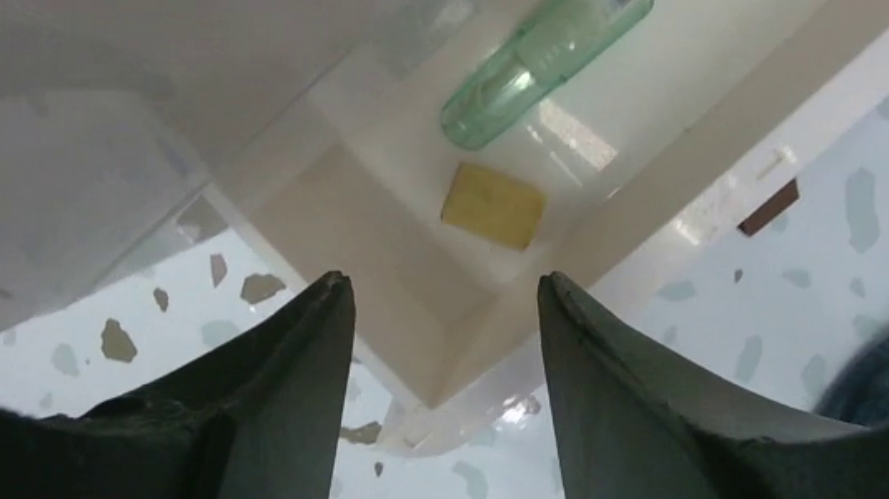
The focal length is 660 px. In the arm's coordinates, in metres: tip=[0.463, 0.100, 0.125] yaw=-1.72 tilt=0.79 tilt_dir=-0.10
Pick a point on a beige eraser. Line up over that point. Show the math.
Beige eraser: at (496, 207)
Where the gripper would land: (460, 232)
Error right in the picture ≈ 0.015 m
Error up in the picture ≈ 0.010 m
Picture right, in the arm's axes = (cos(yaw), sin(yaw)) = (cos(-1.72), sin(-1.72)) = (-0.149, -0.989)
Picture up, in the arm's axes = (-sin(yaw), cos(yaw)) = (0.989, -0.149)
Move = error right × picture right + error up × picture up = 0.015 × (-0.149, -0.989) + 0.010 × (0.989, -0.149) = (0.008, -0.016) m
Target = tip + move = (0.463, 0.100) + (0.008, -0.016) = (0.471, 0.084) m
Length of the move = √(0.008² + (-0.016)²) = 0.018 m
Lined up before moving (within 0.02 m)? 0.018 < 0.02, so yes
